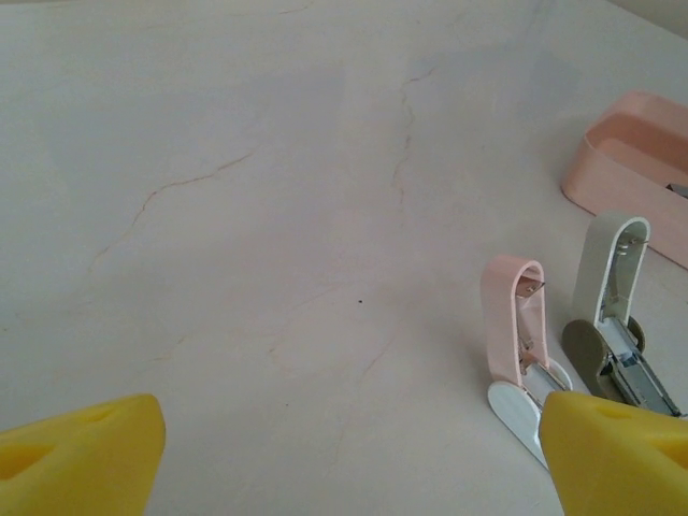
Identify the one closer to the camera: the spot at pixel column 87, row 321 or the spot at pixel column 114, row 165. the spot at pixel column 87, row 321
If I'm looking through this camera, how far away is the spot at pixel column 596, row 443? 75mm
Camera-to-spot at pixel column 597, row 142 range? 355mm
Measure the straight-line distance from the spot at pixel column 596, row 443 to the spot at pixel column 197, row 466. 146mm
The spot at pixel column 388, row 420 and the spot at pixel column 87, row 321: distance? 148mm
